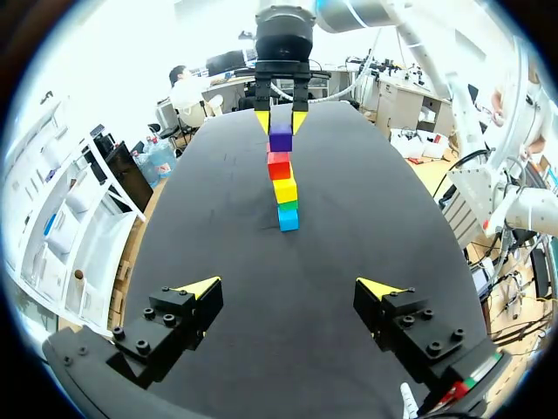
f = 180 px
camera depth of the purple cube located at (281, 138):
9 inches
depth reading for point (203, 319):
3 inches
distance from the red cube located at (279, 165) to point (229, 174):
9 inches
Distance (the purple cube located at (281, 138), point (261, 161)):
9 inches
